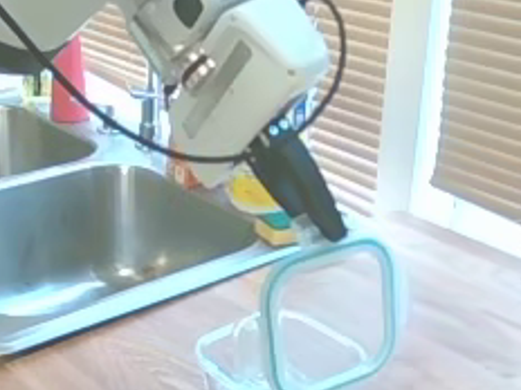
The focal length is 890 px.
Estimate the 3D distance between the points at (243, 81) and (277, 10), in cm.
6.1
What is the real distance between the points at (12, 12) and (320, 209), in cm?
26.0
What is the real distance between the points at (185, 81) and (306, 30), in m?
0.12
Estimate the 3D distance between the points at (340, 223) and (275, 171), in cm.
6.4
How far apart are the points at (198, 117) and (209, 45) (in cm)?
9.0
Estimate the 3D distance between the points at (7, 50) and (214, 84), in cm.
15.6
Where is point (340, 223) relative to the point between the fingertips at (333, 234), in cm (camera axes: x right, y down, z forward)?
0.5, -0.8, -0.6
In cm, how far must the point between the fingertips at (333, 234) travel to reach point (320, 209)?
2.5
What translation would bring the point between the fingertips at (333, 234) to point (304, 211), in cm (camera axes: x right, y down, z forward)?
-2.3, -1.7, -0.2
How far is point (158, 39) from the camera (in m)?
0.66
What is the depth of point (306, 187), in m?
0.68
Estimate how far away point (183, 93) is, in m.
0.72
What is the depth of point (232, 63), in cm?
65.2
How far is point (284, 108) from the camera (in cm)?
67.3
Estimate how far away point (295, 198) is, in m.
0.69
